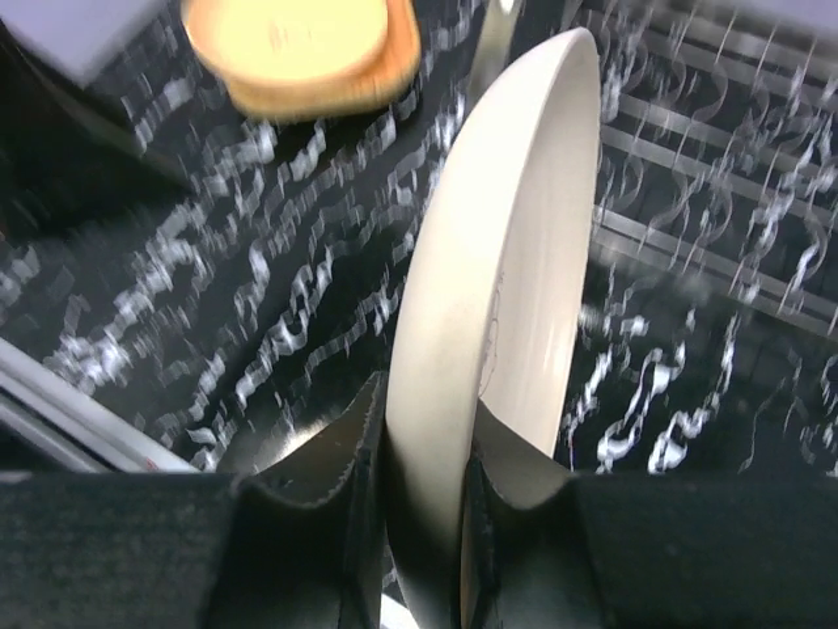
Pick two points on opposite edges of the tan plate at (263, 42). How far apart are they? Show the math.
True span ≈ 18.4 cm
Edge pixels: (191, 43), (384, 43)
Span in pixels = 384 - 191 = 193 px
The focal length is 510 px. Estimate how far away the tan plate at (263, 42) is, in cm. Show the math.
Distance = focal length · true span / span in pixels = 510 · 18.4 / 193 = 48.6 cm
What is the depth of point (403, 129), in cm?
52.3
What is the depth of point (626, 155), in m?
0.503
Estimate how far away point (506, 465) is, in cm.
8.4
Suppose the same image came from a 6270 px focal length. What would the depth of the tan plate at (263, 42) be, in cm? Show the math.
Distance = focal length · true span / span in pixels = 6270 · 18.4 / 193 = 597.8 cm
